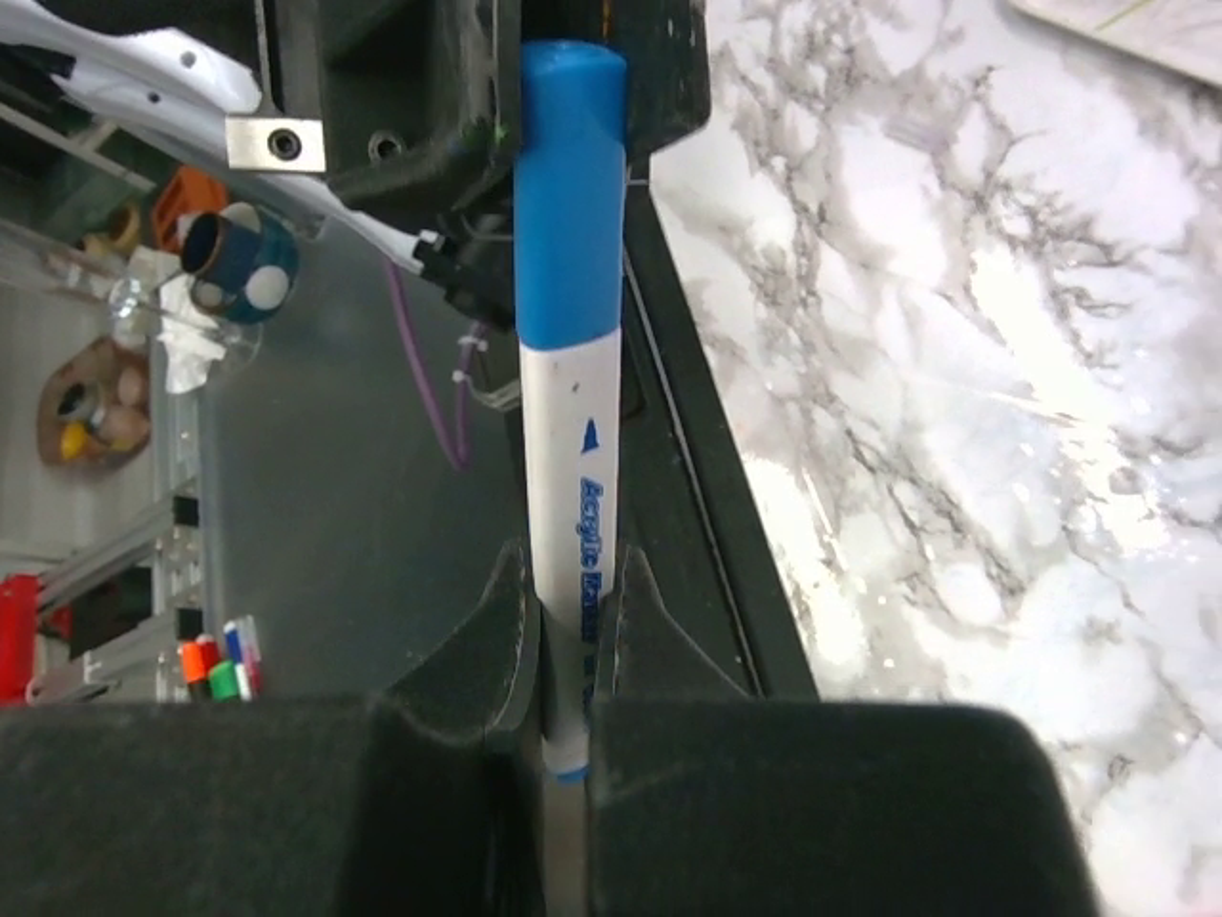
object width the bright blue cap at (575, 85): 11 mm
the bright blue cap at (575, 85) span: 30 mm
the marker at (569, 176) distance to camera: 74 mm
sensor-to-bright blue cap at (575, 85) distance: 69 mm
